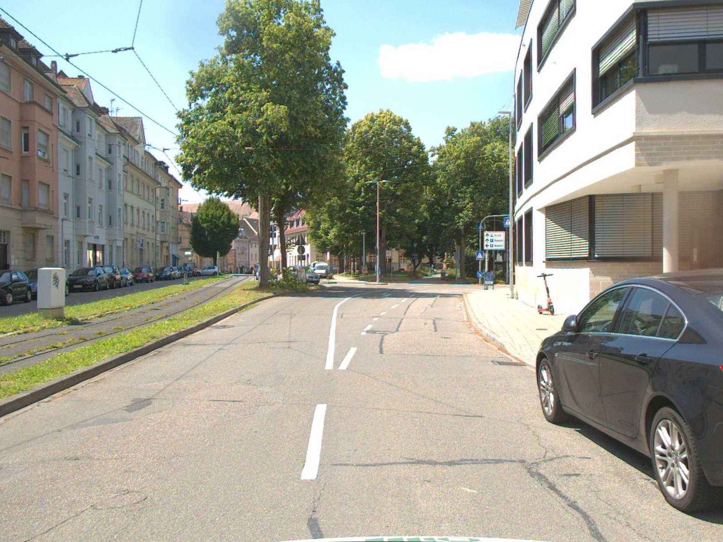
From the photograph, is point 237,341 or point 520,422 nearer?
point 520,422

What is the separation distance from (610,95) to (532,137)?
381 inches

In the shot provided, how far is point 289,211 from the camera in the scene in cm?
5258

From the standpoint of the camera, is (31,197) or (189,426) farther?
(31,197)

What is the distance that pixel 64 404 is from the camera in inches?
347

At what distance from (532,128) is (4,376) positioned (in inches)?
827

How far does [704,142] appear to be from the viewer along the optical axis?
14.2 meters

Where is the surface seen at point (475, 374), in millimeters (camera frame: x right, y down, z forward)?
(1692, 1467, 10775)

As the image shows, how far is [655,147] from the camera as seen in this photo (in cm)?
1434

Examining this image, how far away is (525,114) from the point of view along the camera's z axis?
29.7 meters

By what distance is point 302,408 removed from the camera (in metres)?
8.10

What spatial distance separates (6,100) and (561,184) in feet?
116

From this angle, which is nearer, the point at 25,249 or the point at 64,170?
the point at 25,249

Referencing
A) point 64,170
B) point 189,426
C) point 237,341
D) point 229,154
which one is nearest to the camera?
point 189,426

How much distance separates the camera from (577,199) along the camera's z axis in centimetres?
2176

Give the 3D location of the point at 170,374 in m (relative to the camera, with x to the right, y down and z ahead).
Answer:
(-2.92, 1.50, 11.25)

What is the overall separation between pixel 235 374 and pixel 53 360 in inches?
126

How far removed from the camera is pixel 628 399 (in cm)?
552

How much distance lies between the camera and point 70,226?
57156 mm

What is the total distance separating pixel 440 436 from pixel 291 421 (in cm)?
163

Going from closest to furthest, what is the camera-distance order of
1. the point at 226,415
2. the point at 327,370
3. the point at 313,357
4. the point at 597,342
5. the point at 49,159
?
the point at 597,342 → the point at 226,415 → the point at 327,370 → the point at 313,357 → the point at 49,159

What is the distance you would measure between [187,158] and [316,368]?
33.1 metres

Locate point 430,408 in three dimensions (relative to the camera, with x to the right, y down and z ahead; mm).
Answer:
(780, 1485, 8261)
